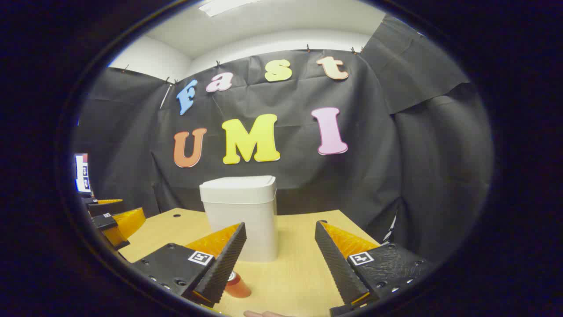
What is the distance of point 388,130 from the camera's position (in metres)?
0.658

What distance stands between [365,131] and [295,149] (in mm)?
435

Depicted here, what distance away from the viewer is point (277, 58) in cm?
80.0

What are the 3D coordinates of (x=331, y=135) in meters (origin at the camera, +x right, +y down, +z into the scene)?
(0.262, -0.169, 0.709)

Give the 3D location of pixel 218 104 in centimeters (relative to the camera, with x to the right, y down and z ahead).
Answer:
(-45.6, -47.1, 83.1)

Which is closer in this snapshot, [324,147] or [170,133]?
[324,147]

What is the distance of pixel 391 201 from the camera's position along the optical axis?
0.659 meters

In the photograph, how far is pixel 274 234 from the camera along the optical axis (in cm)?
34.3

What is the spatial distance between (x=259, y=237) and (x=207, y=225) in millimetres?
458

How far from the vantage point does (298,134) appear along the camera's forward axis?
2.486ft

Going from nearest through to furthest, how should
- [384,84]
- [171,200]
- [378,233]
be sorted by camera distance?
[384,84], [378,233], [171,200]

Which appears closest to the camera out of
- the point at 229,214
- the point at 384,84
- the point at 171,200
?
the point at 229,214

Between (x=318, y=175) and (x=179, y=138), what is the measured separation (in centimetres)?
101.8

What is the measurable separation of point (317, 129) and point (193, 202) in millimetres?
976

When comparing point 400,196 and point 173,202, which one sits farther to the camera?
point 173,202

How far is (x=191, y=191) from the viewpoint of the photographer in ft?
2.641

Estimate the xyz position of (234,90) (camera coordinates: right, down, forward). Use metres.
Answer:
(-0.347, -0.585, 0.828)

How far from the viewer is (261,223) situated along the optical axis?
12.78 inches

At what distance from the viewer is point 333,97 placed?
71.8 cm

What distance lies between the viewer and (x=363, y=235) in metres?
0.421

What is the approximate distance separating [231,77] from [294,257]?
1.281m

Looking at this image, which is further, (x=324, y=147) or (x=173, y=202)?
(x=173, y=202)

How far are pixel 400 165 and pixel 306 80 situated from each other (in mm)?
860
